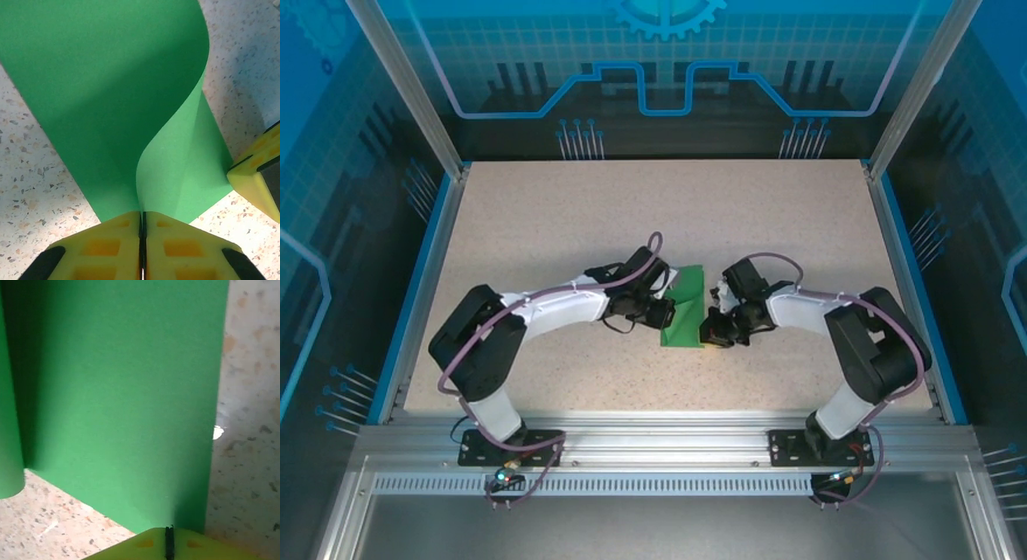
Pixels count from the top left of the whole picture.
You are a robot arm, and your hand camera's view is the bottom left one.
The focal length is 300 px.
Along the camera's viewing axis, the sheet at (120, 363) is 82 mm out.
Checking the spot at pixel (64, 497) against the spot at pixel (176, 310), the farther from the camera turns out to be the spot at pixel (64, 497).
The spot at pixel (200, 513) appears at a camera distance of 83 mm.
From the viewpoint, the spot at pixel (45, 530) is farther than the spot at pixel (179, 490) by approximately 80 mm.
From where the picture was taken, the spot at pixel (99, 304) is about 79 mm away.
